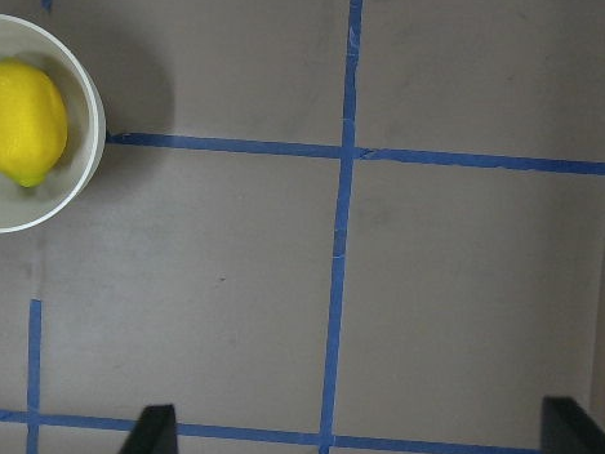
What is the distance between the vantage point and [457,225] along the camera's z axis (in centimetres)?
48.3

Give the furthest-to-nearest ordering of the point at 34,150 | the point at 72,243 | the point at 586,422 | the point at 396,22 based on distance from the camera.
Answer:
the point at 72,243, the point at 396,22, the point at 34,150, the point at 586,422

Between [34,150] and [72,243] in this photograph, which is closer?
[34,150]

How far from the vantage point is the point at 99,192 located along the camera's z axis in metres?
0.49

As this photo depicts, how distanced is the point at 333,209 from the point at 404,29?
15.3 centimetres

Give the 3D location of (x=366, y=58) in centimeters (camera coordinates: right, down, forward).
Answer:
(5.1, -13.3, 46.7)

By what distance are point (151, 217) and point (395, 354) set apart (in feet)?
0.75

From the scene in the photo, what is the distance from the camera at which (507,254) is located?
0.48m

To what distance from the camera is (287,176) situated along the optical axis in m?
0.48

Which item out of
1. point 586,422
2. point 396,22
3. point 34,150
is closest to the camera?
point 586,422

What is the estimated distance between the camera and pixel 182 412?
51.2 cm

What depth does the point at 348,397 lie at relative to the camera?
1.656ft

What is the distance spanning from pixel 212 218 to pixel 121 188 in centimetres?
7.7

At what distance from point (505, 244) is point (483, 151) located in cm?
7.7

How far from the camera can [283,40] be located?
46.8 cm

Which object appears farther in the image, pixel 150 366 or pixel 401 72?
pixel 150 366

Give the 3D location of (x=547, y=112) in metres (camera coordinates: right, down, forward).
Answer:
(0.194, -0.090, 0.468)

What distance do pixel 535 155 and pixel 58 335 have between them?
0.42 meters

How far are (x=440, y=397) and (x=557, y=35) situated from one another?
0.31 metres

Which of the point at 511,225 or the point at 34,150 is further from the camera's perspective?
the point at 511,225

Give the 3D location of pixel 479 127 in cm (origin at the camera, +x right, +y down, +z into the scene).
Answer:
(14.0, -7.9, 47.1)

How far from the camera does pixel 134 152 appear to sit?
0.48m

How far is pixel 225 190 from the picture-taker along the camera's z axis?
1.594 ft
